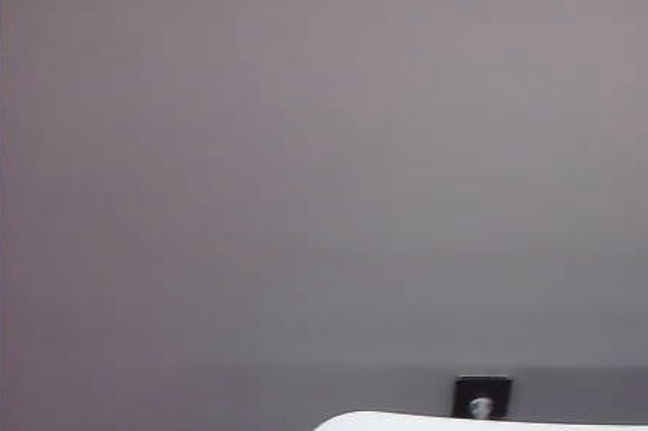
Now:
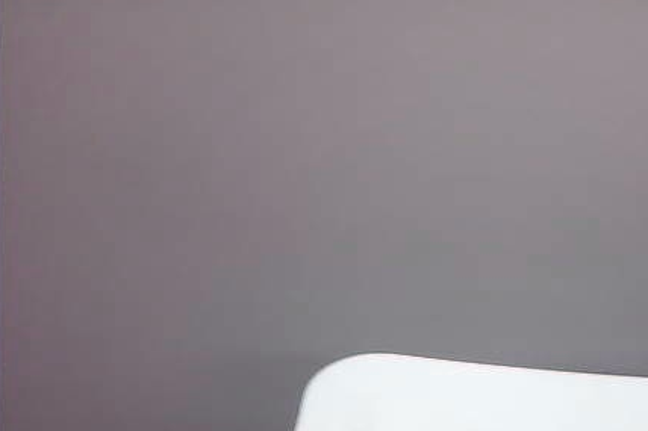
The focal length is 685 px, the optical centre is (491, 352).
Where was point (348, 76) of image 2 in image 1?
[323, 129]
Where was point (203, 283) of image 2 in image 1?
[190, 305]
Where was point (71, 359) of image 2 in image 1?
[66, 371]
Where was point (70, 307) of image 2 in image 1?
[64, 327]
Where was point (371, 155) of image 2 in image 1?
[346, 195]
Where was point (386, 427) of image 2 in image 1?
out of view
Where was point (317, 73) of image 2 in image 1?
[294, 127]
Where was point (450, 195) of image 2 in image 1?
[419, 229]
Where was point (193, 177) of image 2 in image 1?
[178, 216]
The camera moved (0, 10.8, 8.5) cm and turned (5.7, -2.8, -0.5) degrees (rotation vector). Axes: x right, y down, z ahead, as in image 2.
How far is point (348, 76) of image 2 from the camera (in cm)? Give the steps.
In image 1: (323, 129)
Lens distortion: small
Corrected for the turn = (323, 129) rotated by (-5.7, 2.8, 0.5) degrees = (364, 203)
Shift in y = 203 − 76 = 127 px
Pixels from centre = 203 − 352 = -149 px
Depth = (focal length × move down − pixels from centre × move ahead) ÷ shift = (685 × 10.8 − (-149) × 8.5) ÷ 127 = (7398 − (-1266.5)) ÷ 127 = 8664.5 ÷ 127 = 68.2 cm
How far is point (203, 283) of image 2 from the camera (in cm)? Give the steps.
In image 1: (190, 305)
Lens distortion: small
Corrected for the turn = (190, 305) rotated by (-5.7, 2.8, 0.5) degrees = (230, 371)
Shift in y = 371 − 283 = 88 px
Pixels from centre = 371 − 352 = 19 px
Depth = (focal length × move down − pixels from centre × move ahead) ÷ shift = (685 × 10.8 − 19 × 8.5) ÷ 88 = (7398 − 161.5) ÷ 88 = 7236.5 ÷ 88 = 82.2 cm
